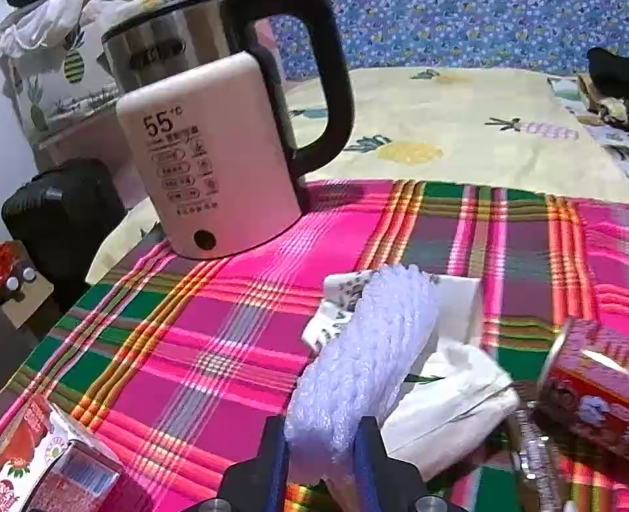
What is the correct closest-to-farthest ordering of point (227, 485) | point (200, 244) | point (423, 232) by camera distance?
point (227, 485) < point (423, 232) < point (200, 244)

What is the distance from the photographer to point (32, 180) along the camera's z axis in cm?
88.7

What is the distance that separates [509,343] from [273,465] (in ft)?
0.559

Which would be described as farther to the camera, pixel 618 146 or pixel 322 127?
pixel 322 127

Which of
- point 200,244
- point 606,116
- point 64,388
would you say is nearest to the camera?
point 64,388

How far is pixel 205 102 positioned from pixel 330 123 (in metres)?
0.104

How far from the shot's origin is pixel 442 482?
0.152 meters

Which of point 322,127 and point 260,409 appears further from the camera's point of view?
point 322,127

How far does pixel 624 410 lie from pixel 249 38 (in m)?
0.341

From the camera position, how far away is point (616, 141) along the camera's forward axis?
0.636 metres

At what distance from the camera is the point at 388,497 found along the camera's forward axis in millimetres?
75

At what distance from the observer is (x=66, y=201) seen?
77.1 centimetres

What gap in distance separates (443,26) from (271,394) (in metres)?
1.254

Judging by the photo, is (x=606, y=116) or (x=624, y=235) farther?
(x=606, y=116)

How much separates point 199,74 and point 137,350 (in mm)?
205

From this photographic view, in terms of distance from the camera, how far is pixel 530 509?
12.7 centimetres

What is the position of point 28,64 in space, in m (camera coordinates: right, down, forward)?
(-0.705, -0.526, 0.765)

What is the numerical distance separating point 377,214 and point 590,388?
0.242m

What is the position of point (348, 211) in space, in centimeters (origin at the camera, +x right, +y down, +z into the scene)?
(3.0, -4.0, 36.2)

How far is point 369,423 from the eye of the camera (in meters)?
0.110

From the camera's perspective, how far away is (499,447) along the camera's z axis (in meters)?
0.159

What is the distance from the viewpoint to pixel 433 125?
766 millimetres

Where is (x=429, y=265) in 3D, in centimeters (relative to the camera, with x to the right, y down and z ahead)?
(8.0, 0.5, 28.0)
